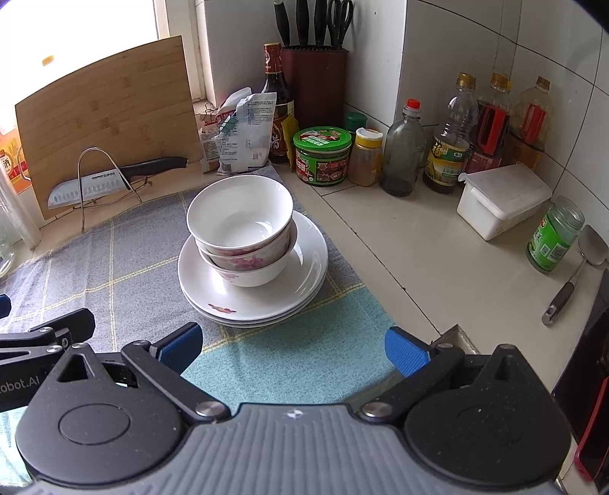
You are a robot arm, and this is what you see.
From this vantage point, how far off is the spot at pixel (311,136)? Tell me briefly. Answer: Looks like 471 mm.
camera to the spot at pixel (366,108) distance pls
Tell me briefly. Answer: 484 mm from the camera.
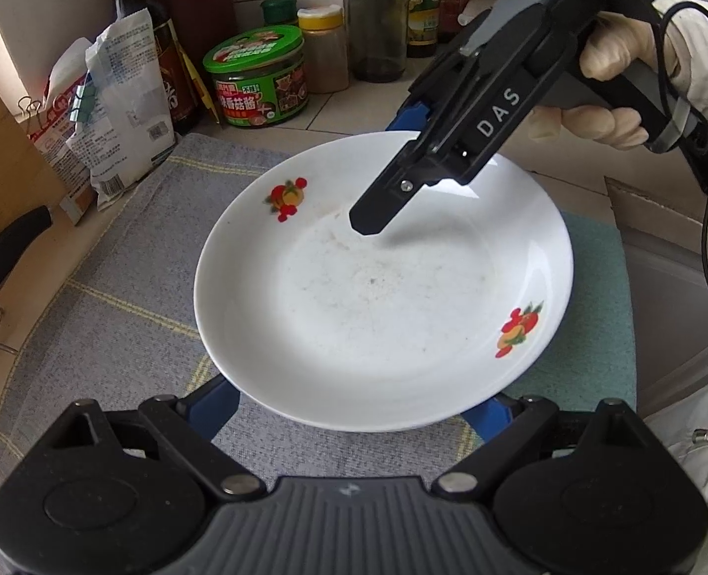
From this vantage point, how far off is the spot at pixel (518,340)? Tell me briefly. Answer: Looks like 130 mm.
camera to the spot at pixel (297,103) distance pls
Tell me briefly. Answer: 341 mm from the camera.
